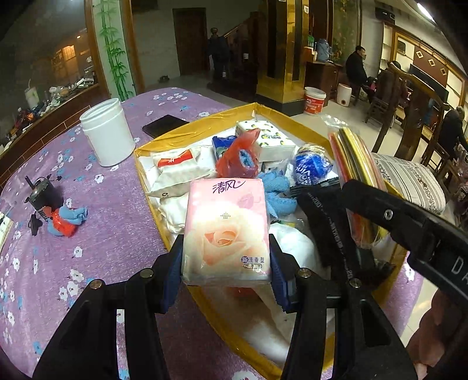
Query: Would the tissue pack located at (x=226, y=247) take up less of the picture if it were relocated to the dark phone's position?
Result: Yes.
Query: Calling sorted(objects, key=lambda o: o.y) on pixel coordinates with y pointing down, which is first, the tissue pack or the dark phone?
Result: The dark phone.
